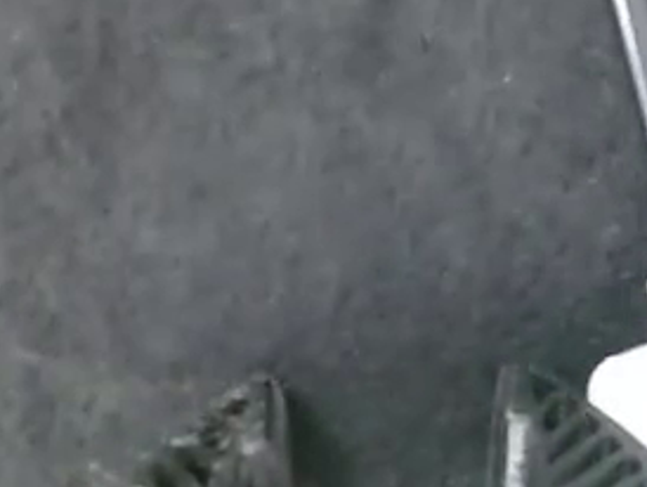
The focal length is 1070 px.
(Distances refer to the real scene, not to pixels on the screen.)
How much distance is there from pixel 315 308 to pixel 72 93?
3.4 centimetres

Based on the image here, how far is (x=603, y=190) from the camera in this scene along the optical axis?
0.12 m

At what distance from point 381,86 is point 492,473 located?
0.147 ft

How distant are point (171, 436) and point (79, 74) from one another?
40 mm

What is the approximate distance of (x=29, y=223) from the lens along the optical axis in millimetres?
116

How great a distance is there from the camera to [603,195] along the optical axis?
117mm

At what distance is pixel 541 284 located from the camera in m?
0.12

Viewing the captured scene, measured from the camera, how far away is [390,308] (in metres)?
0.12

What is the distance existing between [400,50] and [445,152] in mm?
12

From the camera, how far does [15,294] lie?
0.384ft

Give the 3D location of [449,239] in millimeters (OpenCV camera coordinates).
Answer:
(14, 0, 117)

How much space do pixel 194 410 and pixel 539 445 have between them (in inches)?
1.49

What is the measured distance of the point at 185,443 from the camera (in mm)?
112

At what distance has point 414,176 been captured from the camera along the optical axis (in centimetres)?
11.6

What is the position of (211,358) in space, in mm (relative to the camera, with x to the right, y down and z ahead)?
(-12, 13, 119)

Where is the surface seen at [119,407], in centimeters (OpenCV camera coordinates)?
(-2.2, 1.8, 11.9)

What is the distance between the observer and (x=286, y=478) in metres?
0.12

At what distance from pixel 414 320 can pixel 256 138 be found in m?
0.03
